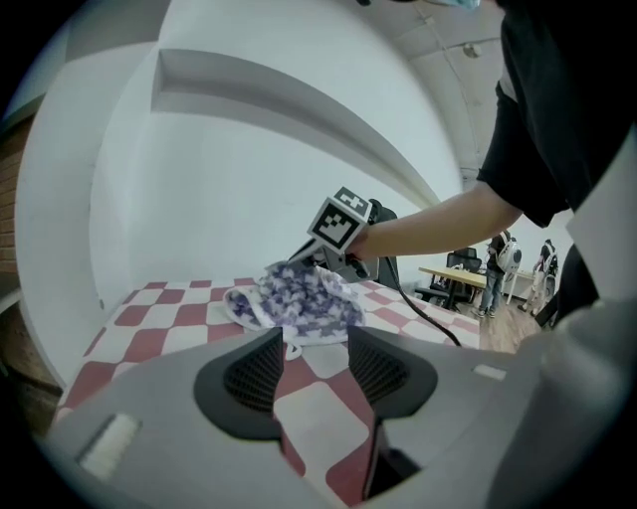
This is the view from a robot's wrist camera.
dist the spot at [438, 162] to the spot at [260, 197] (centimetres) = 198
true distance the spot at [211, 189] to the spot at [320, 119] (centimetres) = 58
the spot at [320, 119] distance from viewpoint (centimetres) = 57
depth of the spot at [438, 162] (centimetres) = 129
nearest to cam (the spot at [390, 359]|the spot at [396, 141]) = spot at [390, 359]
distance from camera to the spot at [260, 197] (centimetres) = 53
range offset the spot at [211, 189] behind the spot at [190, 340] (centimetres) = 25
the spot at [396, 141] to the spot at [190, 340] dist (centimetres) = 119
